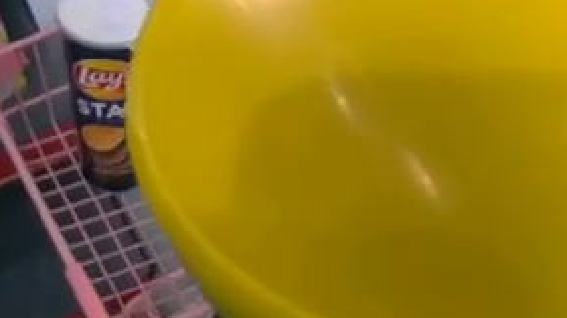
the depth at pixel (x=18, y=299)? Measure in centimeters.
Its depth is about 111.4 centimeters.
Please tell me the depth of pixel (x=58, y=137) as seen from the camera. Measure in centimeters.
I'd say 81.8 centimeters.
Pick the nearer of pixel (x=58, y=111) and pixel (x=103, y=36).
I'd say pixel (x=103, y=36).
